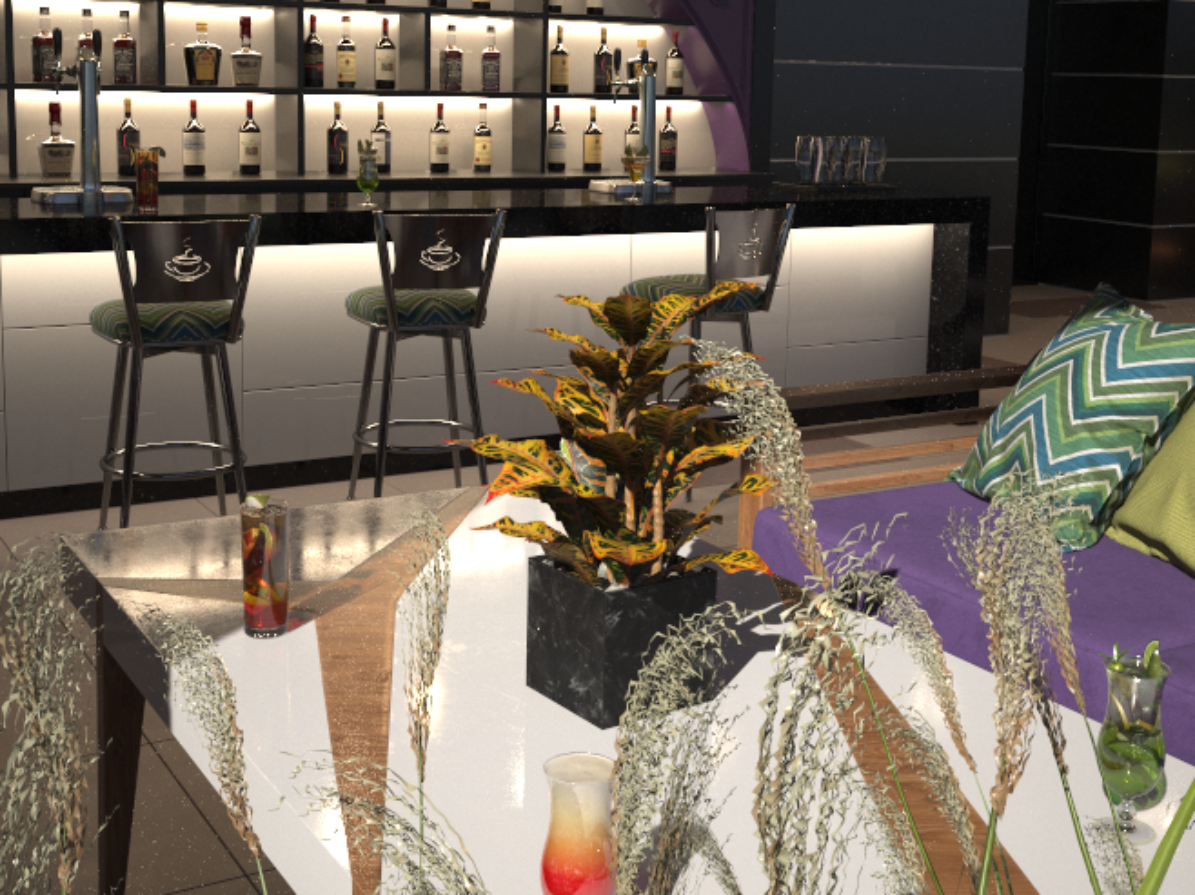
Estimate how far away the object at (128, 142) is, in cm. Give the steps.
Endpoints: (128, 98), (128, 177)
Physical size ≈ 30.3 cm
Size in the image = 177 - 98 = 79 px
Focal length ≈ 1610 px
Distance = focal length × physical size / size in the image = 1610 × 30.3 / 79 = 617.5 cm
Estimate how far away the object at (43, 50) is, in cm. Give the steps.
Endpoints: (44, 5), (46, 83)
Physical size ≈ 29.1 cm
Size in the image = √((46 - 44)² + (83 - 5)²) = 78 px
Distance = focal length × physical size / size in the image = 1610 × 29.1 / 78 = 600.7 cm
